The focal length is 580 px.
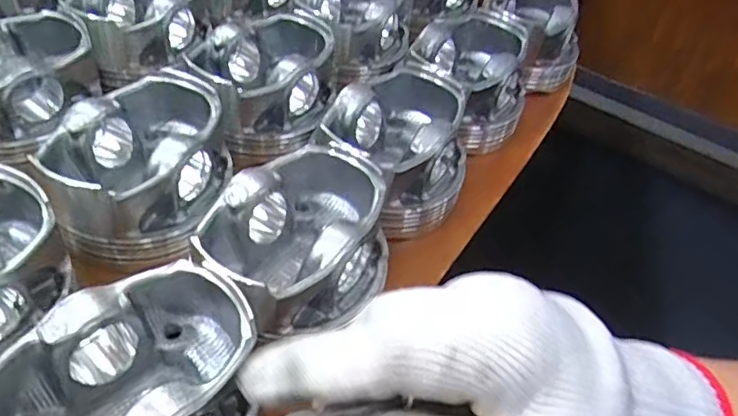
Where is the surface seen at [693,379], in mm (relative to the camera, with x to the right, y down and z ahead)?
(118, 62, 209)

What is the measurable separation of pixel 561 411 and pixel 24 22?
306mm

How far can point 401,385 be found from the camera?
0.539 ft

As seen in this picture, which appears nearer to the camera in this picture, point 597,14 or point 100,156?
point 100,156

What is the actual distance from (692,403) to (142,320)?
0.19 meters

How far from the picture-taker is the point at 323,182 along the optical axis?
0.26 meters

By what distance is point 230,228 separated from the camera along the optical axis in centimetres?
22.7

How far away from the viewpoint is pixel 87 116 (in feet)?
0.81

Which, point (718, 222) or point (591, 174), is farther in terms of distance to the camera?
point (591, 174)

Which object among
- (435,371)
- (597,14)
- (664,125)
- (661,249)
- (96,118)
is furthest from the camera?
(597,14)

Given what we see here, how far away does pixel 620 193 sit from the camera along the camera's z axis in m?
0.61

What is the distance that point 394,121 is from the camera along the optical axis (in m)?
0.32

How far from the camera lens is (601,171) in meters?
0.62

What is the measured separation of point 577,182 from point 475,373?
524 millimetres

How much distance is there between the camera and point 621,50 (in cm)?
116.9

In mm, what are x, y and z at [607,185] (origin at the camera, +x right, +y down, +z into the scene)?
(257, -24, 622)

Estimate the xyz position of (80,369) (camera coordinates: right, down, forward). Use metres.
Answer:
(-0.093, 0.052, 0.186)

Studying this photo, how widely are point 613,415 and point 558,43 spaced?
26.4 centimetres

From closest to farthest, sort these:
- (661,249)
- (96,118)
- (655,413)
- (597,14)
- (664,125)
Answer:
(655,413) → (96,118) → (664,125) → (661,249) → (597,14)

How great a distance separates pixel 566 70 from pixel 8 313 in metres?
0.35

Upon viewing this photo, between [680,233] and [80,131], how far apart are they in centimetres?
56.2

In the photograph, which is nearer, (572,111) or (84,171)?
(84,171)

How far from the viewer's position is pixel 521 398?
172 millimetres
